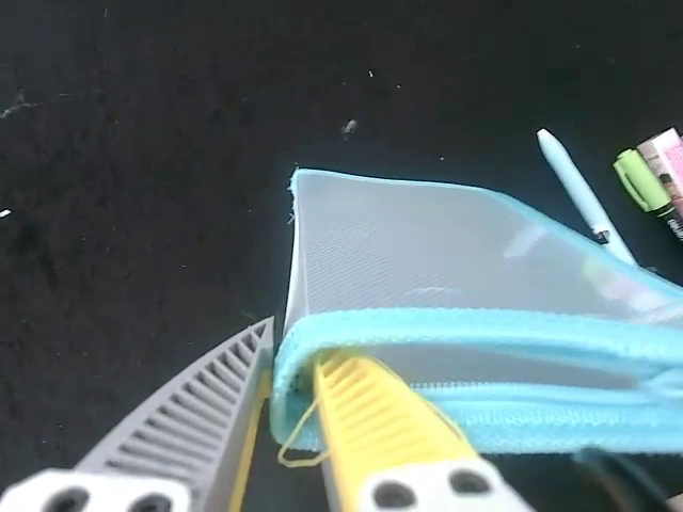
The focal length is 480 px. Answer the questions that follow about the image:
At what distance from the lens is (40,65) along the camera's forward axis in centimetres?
31.6

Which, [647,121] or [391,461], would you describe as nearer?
[391,461]

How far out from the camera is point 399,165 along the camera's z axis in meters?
0.310

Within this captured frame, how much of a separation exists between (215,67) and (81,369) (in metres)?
0.207

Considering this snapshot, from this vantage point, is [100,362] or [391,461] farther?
[100,362]

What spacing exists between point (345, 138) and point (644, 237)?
7.82 inches

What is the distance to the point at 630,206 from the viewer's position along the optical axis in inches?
12.14

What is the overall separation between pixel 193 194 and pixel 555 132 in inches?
9.18

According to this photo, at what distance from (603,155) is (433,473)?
0.983ft

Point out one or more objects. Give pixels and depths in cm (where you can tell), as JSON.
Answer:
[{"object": "pouch", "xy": [427, 257]}, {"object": "light-blue pen", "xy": [582, 196], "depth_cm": 30.7}, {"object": "green marker", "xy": [640, 181], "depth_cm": 30.7}]

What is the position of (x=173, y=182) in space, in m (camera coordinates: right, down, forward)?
(-0.099, -0.042, 0.309)

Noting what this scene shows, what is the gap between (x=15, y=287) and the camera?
0.305 metres

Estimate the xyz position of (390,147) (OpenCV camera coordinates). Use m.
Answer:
(0.039, -0.065, 0.311)

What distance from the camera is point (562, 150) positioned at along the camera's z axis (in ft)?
1.015

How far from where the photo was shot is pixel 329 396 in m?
0.102

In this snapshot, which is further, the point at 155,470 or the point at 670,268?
the point at 670,268

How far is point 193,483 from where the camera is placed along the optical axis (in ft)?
0.249

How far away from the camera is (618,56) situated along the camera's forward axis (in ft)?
1.029
